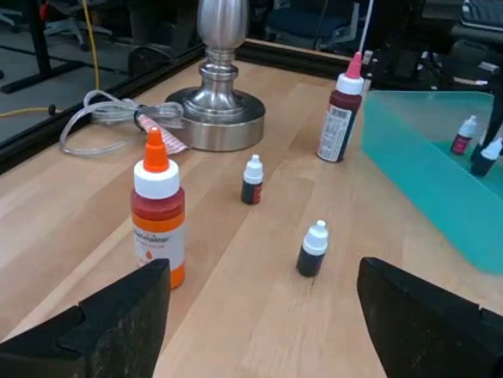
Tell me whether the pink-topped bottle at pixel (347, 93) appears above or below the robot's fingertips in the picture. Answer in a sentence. In the picture, the pink-topped bottle at pixel (347, 93) is above the robot's fingertips.
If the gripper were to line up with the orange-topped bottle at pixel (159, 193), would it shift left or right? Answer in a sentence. Relative to the end effector, the orange-topped bottle at pixel (159, 193) falls on the left.
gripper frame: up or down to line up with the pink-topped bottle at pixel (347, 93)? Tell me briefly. Move up.
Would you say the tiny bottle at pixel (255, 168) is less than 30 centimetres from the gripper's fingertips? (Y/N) Y
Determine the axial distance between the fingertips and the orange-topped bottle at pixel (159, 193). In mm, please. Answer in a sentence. Depth-wise, along the approach, the orange-topped bottle at pixel (159, 193) lies in front of the fingers by 126 millimetres.
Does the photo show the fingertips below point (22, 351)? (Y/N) N.
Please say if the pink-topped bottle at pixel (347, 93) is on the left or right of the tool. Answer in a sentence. Relative to the end effector, the pink-topped bottle at pixel (347, 93) falls on the right.
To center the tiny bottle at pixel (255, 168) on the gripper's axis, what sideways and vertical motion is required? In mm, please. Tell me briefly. Shift 9 millimetres to the right and 30 millimetres down.
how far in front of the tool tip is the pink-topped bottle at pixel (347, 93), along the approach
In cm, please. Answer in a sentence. The forward offset of the pink-topped bottle at pixel (347, 93) from the gripper's fingertips along the tool axis is 32.7 centimetres.
